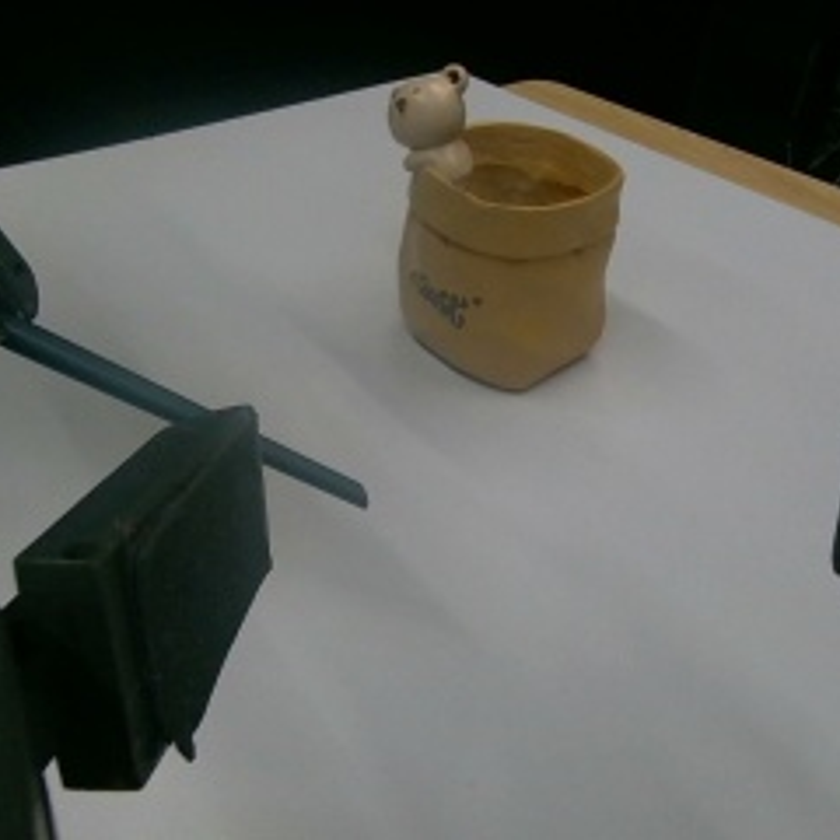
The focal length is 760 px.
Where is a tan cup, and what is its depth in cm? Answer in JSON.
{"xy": [509, 232], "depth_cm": 25.0}
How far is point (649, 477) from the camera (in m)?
0.261
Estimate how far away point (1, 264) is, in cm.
17.4
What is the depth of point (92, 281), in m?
0.344
